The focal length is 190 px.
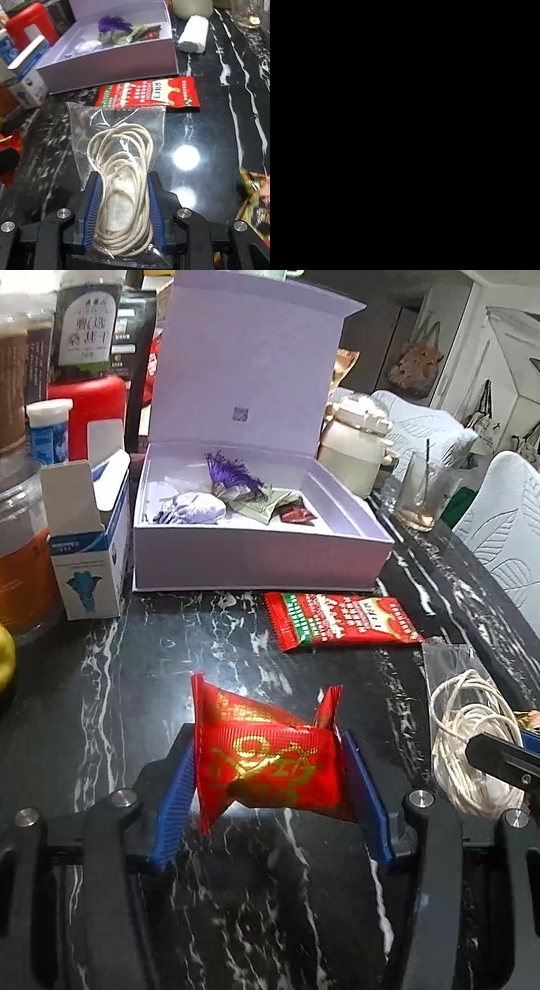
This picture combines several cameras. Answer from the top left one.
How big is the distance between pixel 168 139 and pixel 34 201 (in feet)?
0.539

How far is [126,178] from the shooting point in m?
0.125

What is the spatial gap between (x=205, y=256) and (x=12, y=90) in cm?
33.5

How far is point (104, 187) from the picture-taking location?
122 millimetres

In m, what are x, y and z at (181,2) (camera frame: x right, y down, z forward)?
(0.105, -0.283, 0.328)

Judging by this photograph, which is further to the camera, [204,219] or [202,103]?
[202,103]

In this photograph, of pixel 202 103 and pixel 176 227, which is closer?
pixel 176 227

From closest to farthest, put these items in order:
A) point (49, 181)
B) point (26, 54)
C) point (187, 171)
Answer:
point (187, 171) < point (49, 181) < point (26, 54)

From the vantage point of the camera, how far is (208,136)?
0.183 metres

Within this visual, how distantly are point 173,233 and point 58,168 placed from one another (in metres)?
0.171

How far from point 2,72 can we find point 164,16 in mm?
351

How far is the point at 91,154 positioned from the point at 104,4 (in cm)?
38.7

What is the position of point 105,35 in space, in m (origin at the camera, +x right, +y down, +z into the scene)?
(-0.057, -0.196, 0.336)

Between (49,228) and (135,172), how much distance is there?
70 mm

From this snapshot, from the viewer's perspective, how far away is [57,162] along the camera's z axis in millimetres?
211

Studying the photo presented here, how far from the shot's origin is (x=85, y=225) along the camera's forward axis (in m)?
0.072

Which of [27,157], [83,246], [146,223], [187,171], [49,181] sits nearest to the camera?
[83,246]

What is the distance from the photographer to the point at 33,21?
28.4cm

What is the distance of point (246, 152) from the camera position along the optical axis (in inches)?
6.35

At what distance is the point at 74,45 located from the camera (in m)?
0.378

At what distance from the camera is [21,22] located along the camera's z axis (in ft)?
0.892

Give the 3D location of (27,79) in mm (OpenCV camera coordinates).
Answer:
(-174, -89, 263)

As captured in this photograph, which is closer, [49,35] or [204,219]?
[204,219]
